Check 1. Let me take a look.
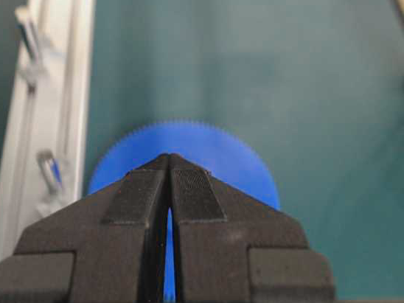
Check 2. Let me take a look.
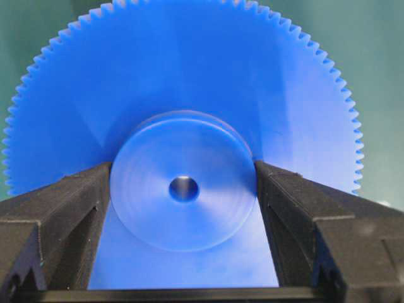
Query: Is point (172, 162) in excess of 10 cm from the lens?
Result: yes
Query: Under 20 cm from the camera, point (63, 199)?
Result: yes
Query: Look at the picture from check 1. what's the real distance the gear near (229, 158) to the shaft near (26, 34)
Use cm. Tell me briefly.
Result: 20 cm
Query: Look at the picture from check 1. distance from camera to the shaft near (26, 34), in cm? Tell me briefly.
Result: 39 cm, roughly.
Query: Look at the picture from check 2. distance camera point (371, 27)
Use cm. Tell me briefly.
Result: Approximately 27 cm.
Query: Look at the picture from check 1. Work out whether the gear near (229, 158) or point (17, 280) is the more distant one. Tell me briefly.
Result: The gear near (229, 158), I'd say.
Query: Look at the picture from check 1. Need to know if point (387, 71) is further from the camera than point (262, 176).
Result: yes
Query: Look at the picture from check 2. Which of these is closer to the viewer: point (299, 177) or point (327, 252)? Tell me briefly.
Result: Point (327, 252), I think.
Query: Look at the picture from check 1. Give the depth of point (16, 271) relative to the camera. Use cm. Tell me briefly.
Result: 8 cm, roughly.
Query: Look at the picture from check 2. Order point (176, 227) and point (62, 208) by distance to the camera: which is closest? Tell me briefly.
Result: It looks like point (62, 208) is nearer.
